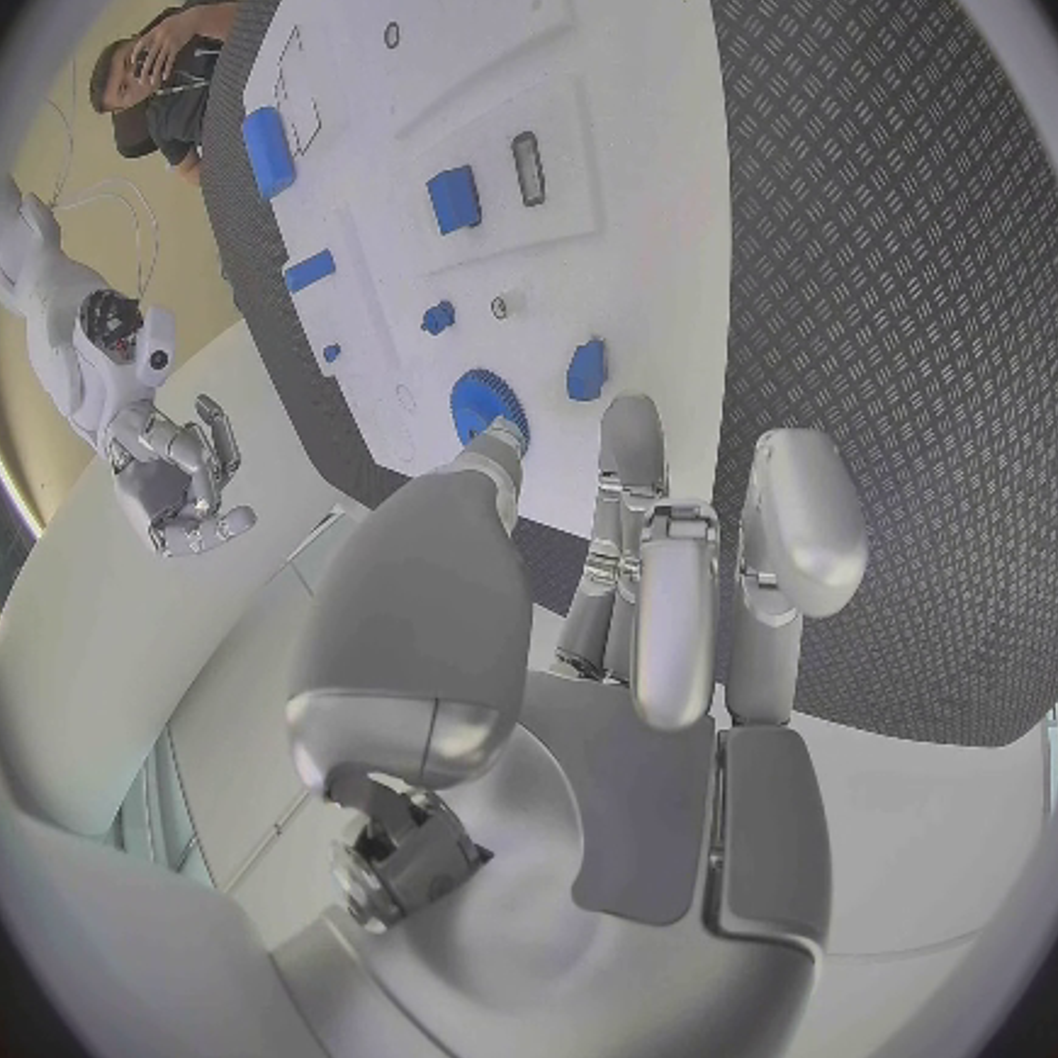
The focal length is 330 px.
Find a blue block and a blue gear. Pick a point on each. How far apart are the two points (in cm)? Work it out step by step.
Blue block: pixel (451, 193), depth: about 11.7 cm
Blue gear: pixel (480, 397), depth: about 19.9 cm
Offset across the image: about 5.5 cm
Depth offset = 19.9 - 11.7 = 8.2 cm
Total distance = sqrt(offset across the image^2 + depth offset^2) = sqrt(5.5^2 + 8.2^2) = 9.9 cm
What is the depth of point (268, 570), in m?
1.19
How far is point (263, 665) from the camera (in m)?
0.95
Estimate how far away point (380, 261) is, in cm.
18.9
